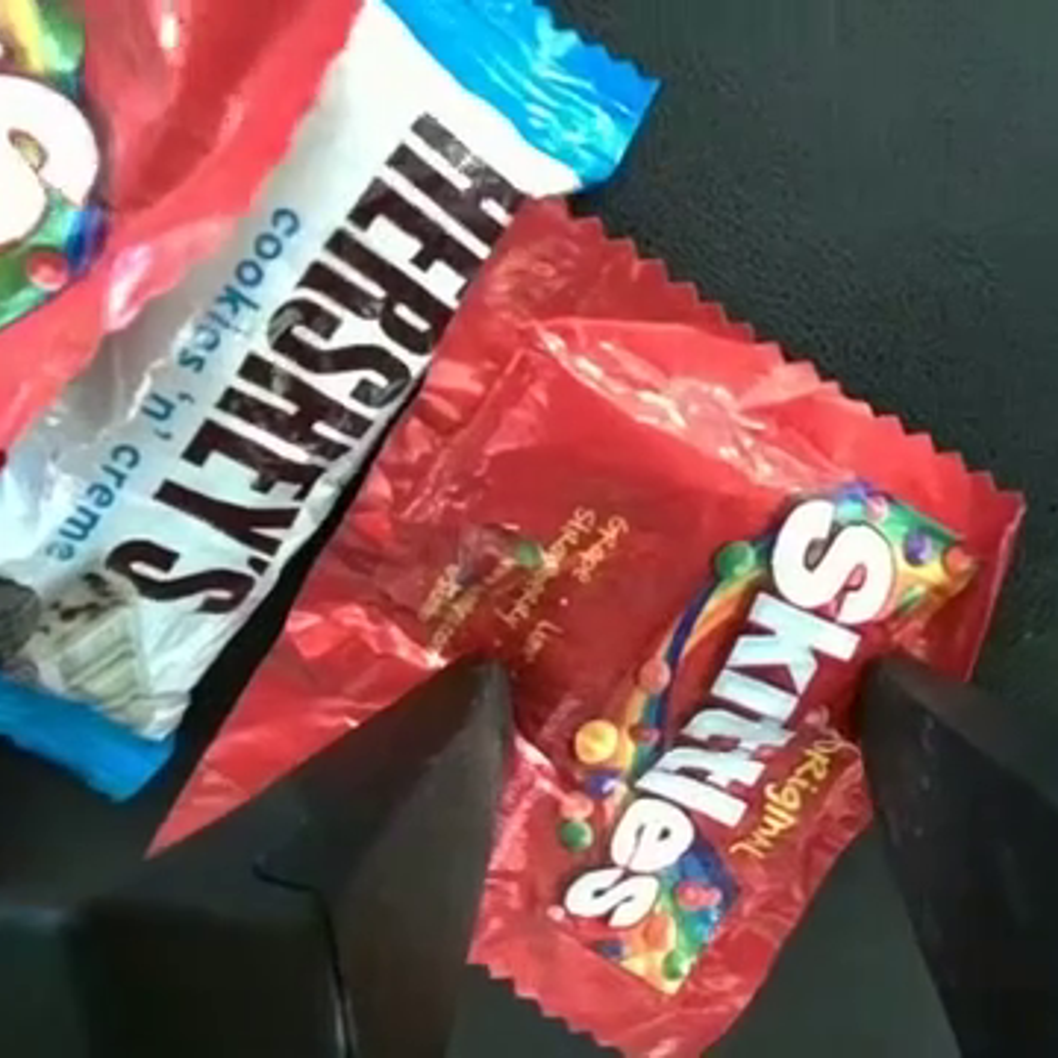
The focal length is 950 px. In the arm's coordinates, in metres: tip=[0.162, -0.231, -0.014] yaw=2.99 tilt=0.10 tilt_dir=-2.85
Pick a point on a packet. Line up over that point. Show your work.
Packet: pixel (648, 524)
Where the gripper would land: (689, 689)
Offset right in the image ≈ -0.005 m
Offset up in the image ≈ 0.022 m
Image right, in the arm's axes = (cos(yaw), sin(yaw)) = (cos(2.99), sin(2.99)) = (-0.989, 0.151)
Image up, in the arm's axes = (-sin(yaw), cos(yaw)) = (-0.151, -0.989)
Move = offset right * image right + offset up * image up = -0.005 * (-0.989, 0.151) + 0.022 * (-0.151, -0.989) = (0.002, -0.023) m
Goal = tip + move = (0.162, -0.231) + (0.002, -0.023) = (0.164, -0.254) m
Length of the move = sqrt(0.002^2 + (-0.023)^2) = 0.023 m
Lined up before moving (within 0.02 m)? 0.023 >= 0.02, so no
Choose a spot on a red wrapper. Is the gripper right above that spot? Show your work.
Red wrapper: pixel (13, 148)
Where the gripper would land: (689, 689)
Offset right in the image ≈ -0.054 m
Offset up in the image ≈ 0.056 m
Image right, in the arm's axes = (cos(yaw), sin(yaw)) = (cos(2.99), sin(2.99)) = (-0.989, 0.151)
Image up, in the arm's axes = (-sin(yaw), cos(yaw)) = (-0.151, -0.989)
Move = offset right * image right + offset up * image up = -0.054 * (-0.989, 0.151) + 0.056 * (-0.151, -0.989) = (0.045, -0.064) m
Goal = tip + move = (0.162, -0.231) + (0.045, -0.064) = (0.207, -0.295) m
Length of the move = sqrt(0.045^2 + (-0.064)^2) = 0.078 m
Lined up (within 0.02 m)? 0.078 >= 0.02, so no
